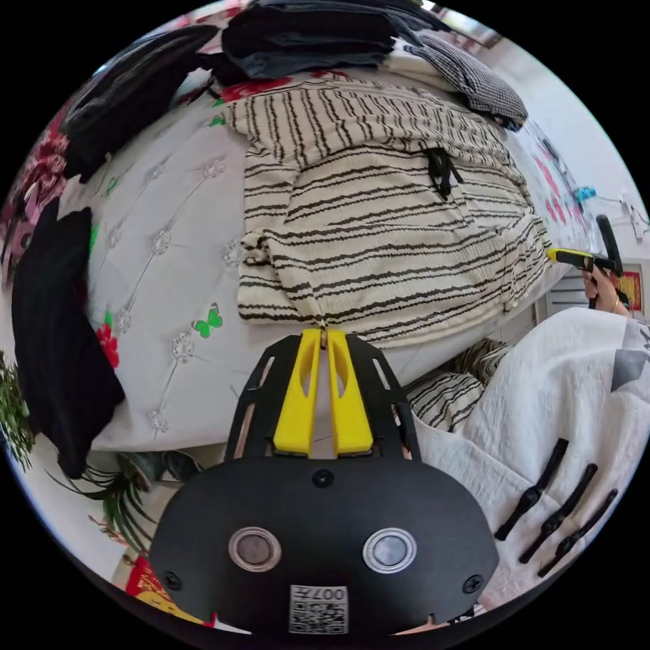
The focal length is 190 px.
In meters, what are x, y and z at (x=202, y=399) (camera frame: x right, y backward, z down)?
(-0.141, -0.178, 0.077)

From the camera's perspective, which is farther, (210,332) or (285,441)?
(210,332)

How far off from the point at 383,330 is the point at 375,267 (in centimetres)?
6.5

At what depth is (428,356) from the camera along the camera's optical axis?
0.655 ft

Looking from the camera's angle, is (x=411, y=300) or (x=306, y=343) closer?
(x=306, y=343)

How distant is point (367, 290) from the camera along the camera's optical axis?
185 mm

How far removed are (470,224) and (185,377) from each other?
0.411m

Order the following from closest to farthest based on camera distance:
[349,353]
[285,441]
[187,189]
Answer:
[285,441]
[349,353]
[187,189]

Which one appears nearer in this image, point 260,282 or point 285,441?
point 285,441

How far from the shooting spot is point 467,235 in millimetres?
197

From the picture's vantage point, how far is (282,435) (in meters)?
0.063

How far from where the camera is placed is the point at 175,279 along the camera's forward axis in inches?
6.74

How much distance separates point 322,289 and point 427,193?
19.3cm

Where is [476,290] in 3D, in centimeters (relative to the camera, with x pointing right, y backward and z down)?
(19.1, -19.8, -5.2)

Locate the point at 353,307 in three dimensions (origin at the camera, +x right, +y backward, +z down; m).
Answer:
(0.025, -0.184, -0.023)

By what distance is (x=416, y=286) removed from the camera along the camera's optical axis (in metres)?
0.191

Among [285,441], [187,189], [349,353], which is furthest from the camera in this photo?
[187,189]

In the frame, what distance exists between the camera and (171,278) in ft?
0.560

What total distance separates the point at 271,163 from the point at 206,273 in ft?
0.485

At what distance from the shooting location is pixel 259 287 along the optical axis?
6.69 inches

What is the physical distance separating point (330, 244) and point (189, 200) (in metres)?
0.191

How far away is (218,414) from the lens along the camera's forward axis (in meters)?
0.182

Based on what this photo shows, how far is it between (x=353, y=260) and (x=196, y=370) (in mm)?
204
